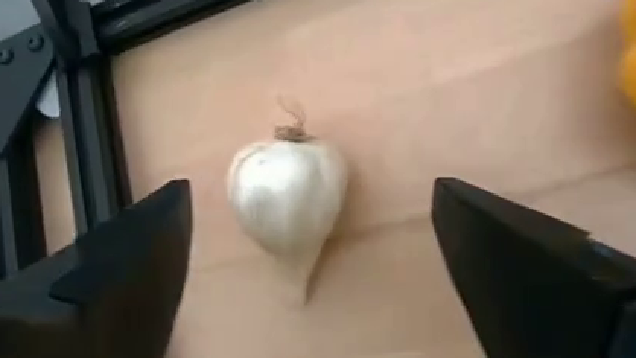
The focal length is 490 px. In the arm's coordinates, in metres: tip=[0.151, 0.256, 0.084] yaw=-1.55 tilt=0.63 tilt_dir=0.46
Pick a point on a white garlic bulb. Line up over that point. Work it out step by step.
White garlic bulb: pixel (286, 192)
Spot straight below the gripper: (361, 217)
Offset right in the picture ≈ -0.020 m
Offset up in the picture ≈ 0.008 m
Picture right, in the arm's axes = (cos(yaw), sin(yaw)) = (cos(-1.55), sin(-1.55)) = (0.021, -1.000)
Picture up, in the arm's axes = (-sin(yaw), cos(yaw)) = (1.000, 0.021)
Move = offset right × picture right + offset up × picture up = -0.020 × (0.021, -1.000) + 0.008 × (1.000, 0.021) = (0.008, 0.020) m
Target = tip + move = (0.151, 0.256) + (0.008, 0.020) = (0.159, 0.276) m
Length of the move = √(0.008² + 0.020²) = 0.022 m
Lined up to begin with (within 0.02 m)? 0.022 ≥ 0.02, so no
